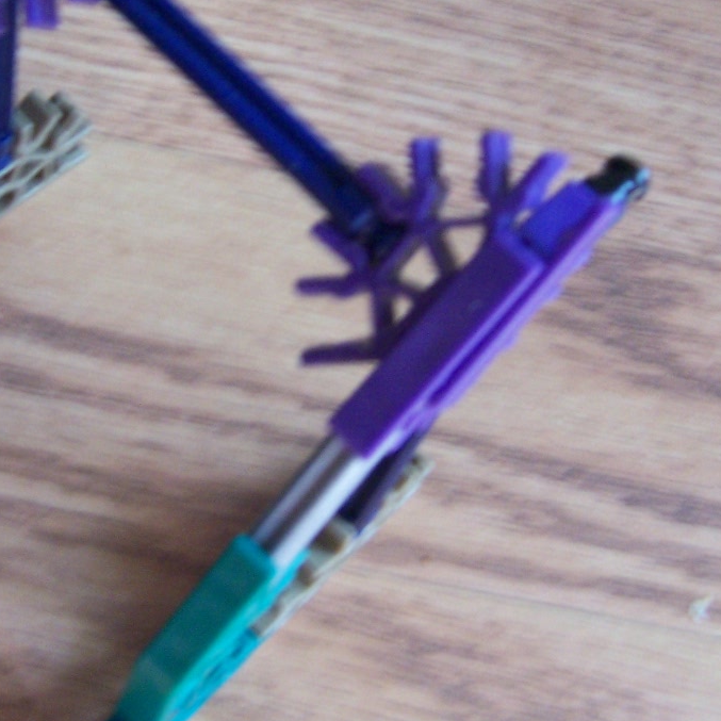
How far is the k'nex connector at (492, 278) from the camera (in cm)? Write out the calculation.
Edges: (618, 156), (367, 458)
Real size: about 4.3 cm
Apparent size = sqrt((618 - 367)^2 + (458 - 156)^2) = 393 px
Focal length: about 1570 px
Depth = focal length * real size / apparent size = 1570 * 4.3 / 393 = 17.2 cm
